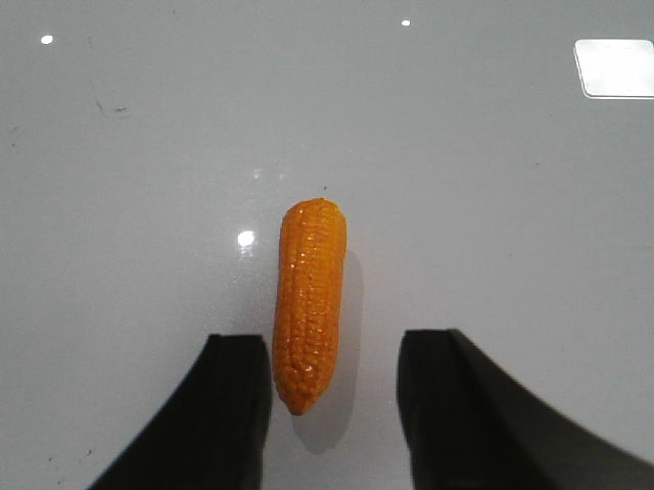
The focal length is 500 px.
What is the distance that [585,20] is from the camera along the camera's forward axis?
473 millimetres

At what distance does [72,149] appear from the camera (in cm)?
42.5

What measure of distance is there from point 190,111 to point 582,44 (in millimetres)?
355

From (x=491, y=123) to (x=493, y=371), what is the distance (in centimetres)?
35.8

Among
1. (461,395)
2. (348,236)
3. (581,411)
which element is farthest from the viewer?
(348,236)

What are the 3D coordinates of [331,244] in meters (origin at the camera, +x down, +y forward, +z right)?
(0.007, 0.315, 0.005)

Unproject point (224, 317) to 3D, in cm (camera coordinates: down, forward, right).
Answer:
(5.7, 34.1, -6.7)

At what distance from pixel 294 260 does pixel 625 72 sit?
1.124ft

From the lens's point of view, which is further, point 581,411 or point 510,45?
point 510,45

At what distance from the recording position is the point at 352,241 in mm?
366

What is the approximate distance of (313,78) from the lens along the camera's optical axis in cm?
45.3

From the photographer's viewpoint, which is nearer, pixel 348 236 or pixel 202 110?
pixel 348 236

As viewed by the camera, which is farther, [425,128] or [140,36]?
[140,36]

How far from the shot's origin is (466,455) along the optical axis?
79mm

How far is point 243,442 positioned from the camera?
3.12 inches

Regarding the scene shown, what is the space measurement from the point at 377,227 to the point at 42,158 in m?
0.284

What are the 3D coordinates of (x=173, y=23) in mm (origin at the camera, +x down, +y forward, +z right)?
(-207, 502, -149)

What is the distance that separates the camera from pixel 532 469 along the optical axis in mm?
71

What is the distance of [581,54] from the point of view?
0.449m

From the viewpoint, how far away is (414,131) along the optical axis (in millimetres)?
416

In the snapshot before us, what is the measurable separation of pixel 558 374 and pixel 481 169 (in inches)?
6.27

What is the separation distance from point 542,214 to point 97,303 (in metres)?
0.321

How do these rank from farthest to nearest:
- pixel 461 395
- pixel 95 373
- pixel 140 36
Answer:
pixel 140 36
pixel 95 373
pixel 461 395
